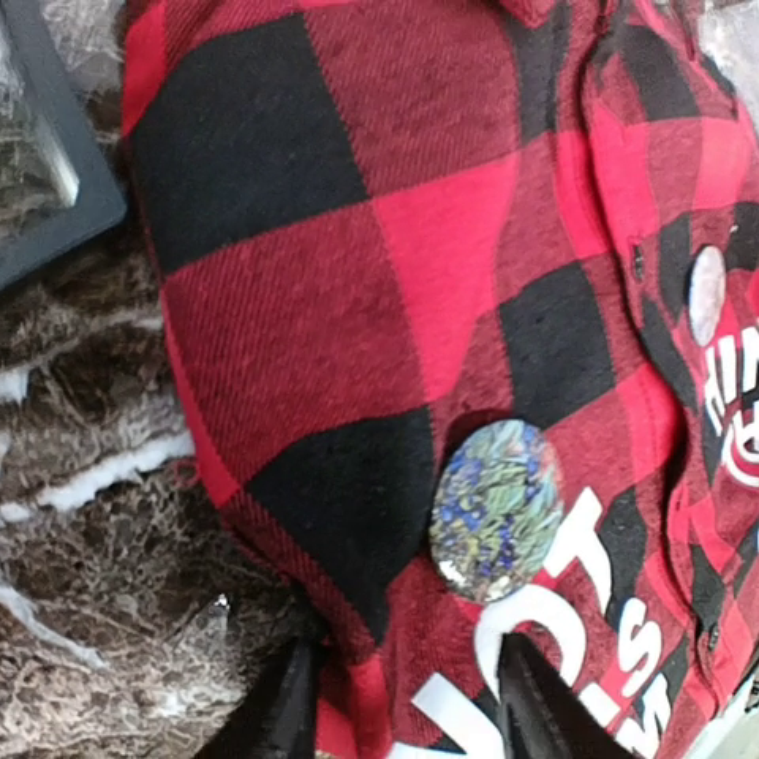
**which direction should the robot hand go, and how much, to face the plaid garment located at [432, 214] straight on
Use a full sentence.**
The alignment correction needed for the plaid garment in the gripper frame is 6mm right and 76mm up.

**Tell me the along-axis distance from the gripper's tips to the plaid garment. Use a full sentence.**
Along the gripper's pointing direction, the plaid garment lies ahead of the fingertips by 30mm.

